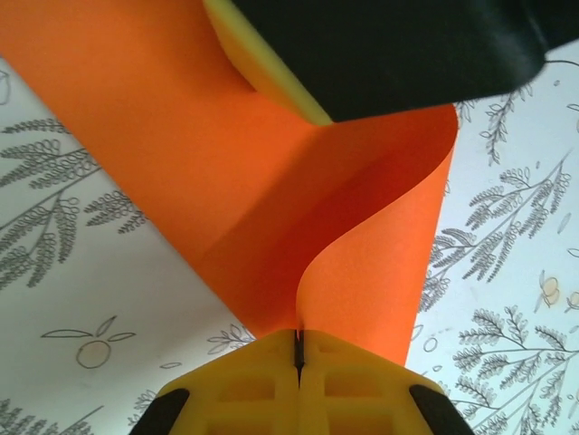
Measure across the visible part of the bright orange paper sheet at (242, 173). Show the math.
True size ≈ 12.2 cm
Opposite edges: (28, 83), (428, 252)
Apparent size = √((428 − 28)² + (252 − 83)²) = 434 px
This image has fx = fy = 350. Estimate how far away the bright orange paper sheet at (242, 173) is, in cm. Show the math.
Distance from the camera = focal length × true size / apparent size = 350 × 12.2 / 434 = 9.8 cm
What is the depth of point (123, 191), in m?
0.095
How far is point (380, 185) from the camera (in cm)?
11.4
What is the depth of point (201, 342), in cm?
10.9
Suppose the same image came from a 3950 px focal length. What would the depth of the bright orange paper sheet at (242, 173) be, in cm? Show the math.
Distance from the camera = focal length × true size / apparent size = 3950 × 12.2 / 434 = 111.0 cm
